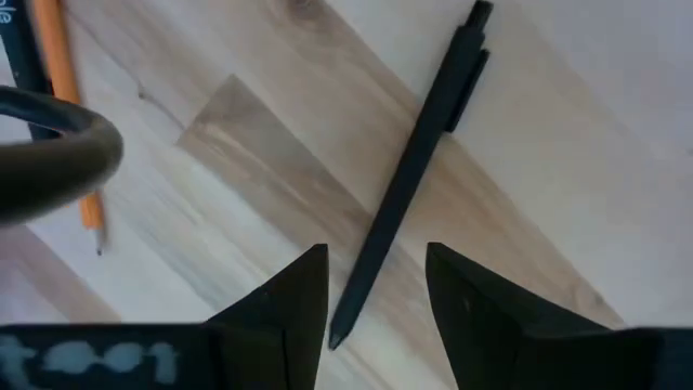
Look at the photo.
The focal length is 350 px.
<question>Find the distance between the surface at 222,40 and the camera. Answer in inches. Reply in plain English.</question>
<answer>The estimated depth of the surface at 222,40 from the camera is 5.3 in.</answer>
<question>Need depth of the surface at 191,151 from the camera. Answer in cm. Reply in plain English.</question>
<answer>From where the picture was taken, the surface at 191,151 is about 14.8 cm away.</answer>
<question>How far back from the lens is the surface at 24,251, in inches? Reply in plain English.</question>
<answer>The surface at 24,251 sits 6.9 in from the camera.</answer>
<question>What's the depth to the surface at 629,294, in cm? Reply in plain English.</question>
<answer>The surface at 629,294 appears at a camera distance of 13.0 cm.</answer>
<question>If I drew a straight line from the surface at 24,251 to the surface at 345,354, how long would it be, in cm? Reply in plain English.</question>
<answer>The real-world distance between the surface at 24,251 and the surface at 345,354 is approximately 17.0 cm.</answer>
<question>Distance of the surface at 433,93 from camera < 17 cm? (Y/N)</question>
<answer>Y</answer>
